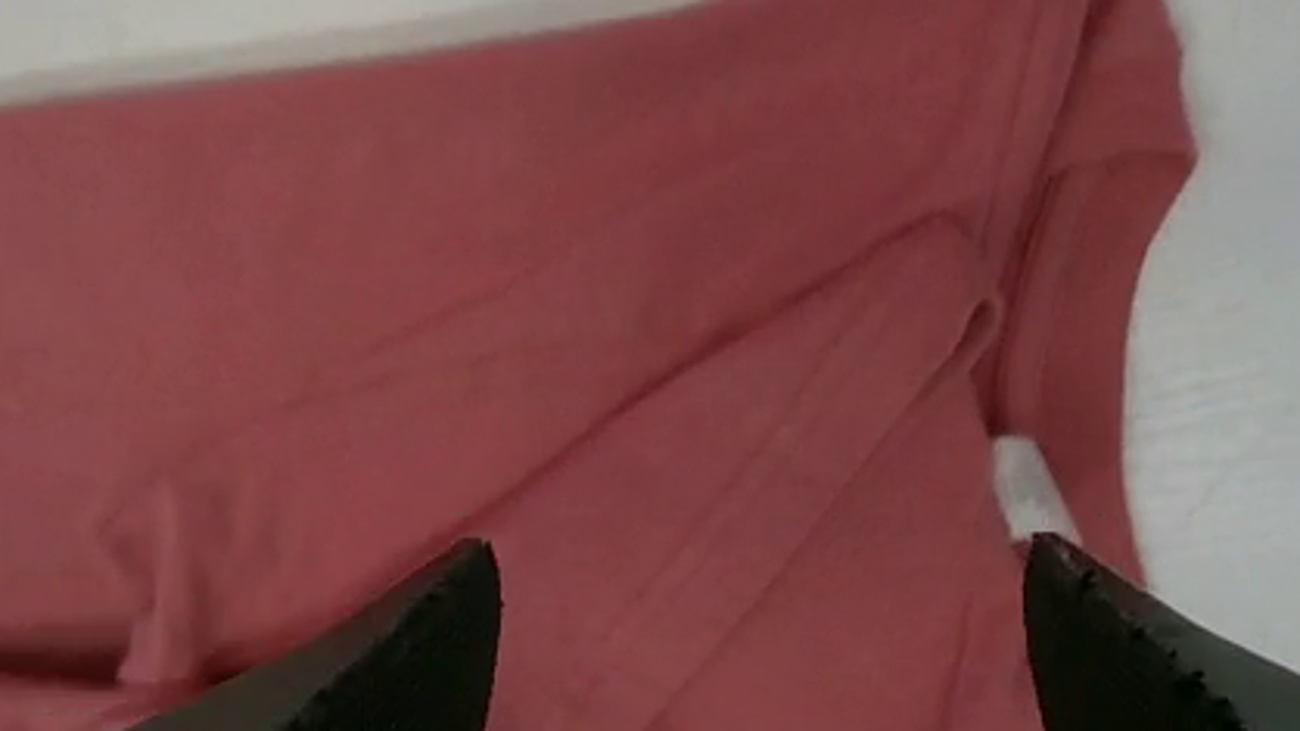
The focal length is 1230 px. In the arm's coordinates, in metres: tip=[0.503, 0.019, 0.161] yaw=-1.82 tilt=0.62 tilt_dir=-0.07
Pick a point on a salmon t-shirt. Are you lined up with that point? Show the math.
Salmon t-shirt: pixel (676, 306)
Spot straight below the gripper: (839, 318)
Offset right in the picture: about -0.037 m
Offset up in the picture: about 0.001 m
Picture right, in the arm's axes = (cos(yaw), sin(yaw)) = (cos(-1.82), sin(-1.82)) = (-0.247, -0.969)
Picture up, in the arm's axes = (-sin(yaw), cos(yaw)) = (0.969, -0.247)
Move = offset right * picture right + offset up * picture up = -0.037 * (-0.247, -0.969) + 0.001 * (0.969, -0.247) = (0.010, 0.036) m
Goal = tip + move = (0.503, 0.019) + (0.010, 0.036) = (0.513, 0.055) m
Distance to move = sqrt(0.010^2 + 0.036^2) = 0.037 m
Lined up (within 0.02 m)? 0.037 >= 0.02, so no
